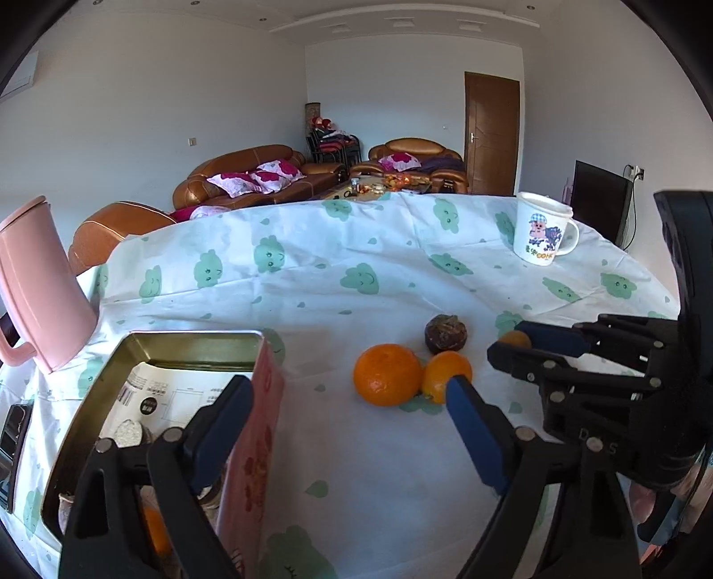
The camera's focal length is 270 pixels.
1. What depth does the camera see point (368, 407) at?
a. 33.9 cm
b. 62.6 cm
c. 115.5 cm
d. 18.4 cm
d. 18.4 cm
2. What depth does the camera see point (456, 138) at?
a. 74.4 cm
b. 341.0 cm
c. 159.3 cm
b. 341.0 cm
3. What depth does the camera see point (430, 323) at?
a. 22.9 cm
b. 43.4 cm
a. 22.9 cm
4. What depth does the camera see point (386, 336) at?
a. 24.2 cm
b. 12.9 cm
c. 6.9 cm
a. 24.2 cm
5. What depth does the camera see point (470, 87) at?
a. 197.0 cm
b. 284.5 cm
b. 284.5 cm
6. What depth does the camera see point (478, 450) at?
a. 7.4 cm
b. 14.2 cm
a. 7.4 cm
